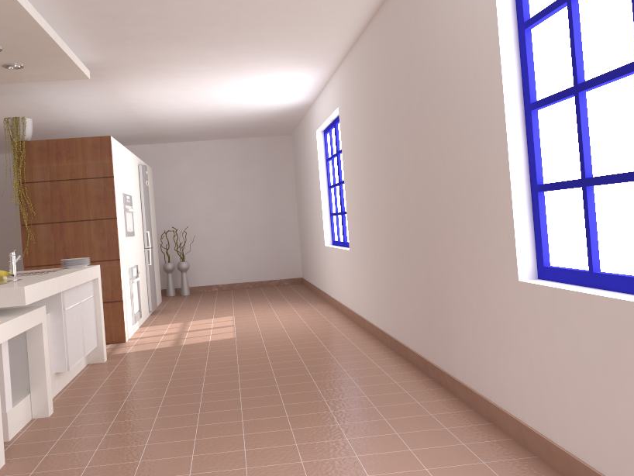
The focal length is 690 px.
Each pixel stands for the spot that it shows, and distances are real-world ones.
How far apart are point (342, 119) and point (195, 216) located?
17.1 ft

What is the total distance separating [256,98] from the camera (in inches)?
311

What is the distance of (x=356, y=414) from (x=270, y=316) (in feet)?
13.5

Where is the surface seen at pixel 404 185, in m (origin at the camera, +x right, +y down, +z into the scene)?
(0.58, -0.35, 4.58)

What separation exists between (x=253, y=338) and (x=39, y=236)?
2.27 metres

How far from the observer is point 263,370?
487cm

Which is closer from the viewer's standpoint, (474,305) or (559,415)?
(559,415)

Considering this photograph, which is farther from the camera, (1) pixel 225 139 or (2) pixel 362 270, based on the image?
(1) pixel 225 139

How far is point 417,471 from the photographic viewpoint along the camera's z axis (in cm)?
278

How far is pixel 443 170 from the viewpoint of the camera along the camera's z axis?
3.76 metres

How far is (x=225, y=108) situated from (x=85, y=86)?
2.20 metres

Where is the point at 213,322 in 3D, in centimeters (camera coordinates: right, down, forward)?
(-113, 93, 752)

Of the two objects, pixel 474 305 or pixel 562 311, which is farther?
pixel 474 305

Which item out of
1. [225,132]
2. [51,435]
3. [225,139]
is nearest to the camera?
[51,435]

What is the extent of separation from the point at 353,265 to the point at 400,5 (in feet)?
9.67

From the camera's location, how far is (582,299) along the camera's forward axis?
7.90 ft

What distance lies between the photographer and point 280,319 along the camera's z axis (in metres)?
7.38

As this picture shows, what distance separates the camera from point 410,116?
14.2 ft

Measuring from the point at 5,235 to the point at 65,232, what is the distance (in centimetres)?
513

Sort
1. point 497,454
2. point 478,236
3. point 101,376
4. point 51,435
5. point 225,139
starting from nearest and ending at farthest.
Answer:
point 497,454 < point 478,236 < point 51,435 < point 101,376 < point 225,139

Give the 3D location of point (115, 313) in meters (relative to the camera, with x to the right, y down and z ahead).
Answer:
(-1.94, 0.73, 6.57)

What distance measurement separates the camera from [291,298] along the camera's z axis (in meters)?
9.34

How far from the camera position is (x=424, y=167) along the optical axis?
13.5 ft
